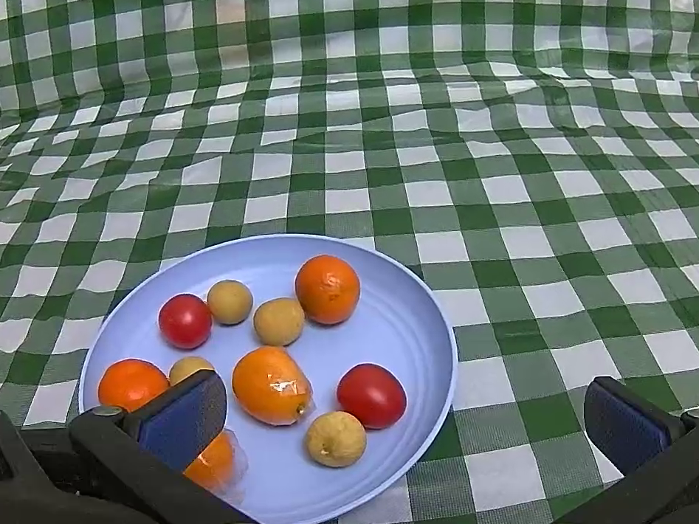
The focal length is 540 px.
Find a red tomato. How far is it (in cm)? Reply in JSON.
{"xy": [371, 391], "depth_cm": 26.3}
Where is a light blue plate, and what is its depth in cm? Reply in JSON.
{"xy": [400, 331], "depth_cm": 31.1}
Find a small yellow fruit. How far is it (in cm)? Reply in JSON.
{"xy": [334, 441], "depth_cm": 24.3}
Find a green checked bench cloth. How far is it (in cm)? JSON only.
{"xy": [548, 31], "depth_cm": 62.2}
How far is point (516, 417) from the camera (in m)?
0.26
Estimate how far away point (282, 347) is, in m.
0.31
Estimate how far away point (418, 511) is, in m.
0.22
